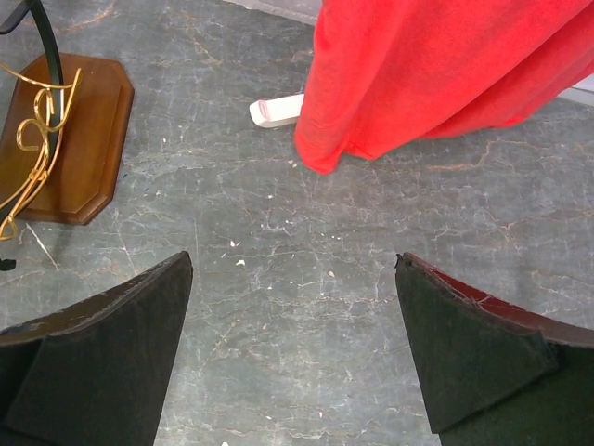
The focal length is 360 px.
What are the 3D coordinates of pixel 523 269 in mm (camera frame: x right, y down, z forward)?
(301, 61, 477)

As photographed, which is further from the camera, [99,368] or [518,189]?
[518,189]

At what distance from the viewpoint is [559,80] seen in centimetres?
37.6

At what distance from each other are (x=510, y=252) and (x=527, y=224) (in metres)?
0.048

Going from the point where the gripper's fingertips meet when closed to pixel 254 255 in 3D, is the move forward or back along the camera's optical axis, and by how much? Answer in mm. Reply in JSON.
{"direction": "forward", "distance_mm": 294}

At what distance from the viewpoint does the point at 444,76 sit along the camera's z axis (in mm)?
314

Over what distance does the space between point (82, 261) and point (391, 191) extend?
390 mm

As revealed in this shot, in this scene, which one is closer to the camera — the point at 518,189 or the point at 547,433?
the point at 547,433

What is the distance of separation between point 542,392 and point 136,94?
1.691 ft

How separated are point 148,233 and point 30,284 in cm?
14.1

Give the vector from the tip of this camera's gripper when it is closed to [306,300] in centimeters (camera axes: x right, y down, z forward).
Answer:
(1.4, 7.5, 29.0)

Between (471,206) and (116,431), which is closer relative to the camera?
(116,431)

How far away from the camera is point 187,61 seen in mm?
483

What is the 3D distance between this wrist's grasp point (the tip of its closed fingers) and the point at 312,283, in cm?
30.0

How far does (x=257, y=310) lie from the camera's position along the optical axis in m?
0.431

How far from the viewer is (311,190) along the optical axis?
466 millimetres

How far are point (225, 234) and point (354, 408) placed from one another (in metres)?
0.256

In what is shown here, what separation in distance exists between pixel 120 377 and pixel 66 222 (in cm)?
40.3

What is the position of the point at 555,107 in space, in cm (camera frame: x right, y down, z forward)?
(38.3, -17.3, 53.1)

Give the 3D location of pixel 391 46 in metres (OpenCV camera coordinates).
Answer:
(0.071, -0.133, 0.269)

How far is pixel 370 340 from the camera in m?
0.438

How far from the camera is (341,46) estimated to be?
9.01 inches

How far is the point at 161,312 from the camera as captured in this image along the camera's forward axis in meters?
0.115

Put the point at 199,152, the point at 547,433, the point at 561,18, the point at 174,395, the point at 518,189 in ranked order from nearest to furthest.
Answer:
the point at 547,433, the point at 561,18, the point at 174,395, the point at 199,152, the point at 518,189

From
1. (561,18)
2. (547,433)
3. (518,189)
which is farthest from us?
(518,189)

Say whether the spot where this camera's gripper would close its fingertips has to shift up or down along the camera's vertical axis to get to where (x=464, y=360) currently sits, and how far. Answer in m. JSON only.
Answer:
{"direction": "down", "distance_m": 0.017}

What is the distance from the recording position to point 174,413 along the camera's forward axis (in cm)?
40.0
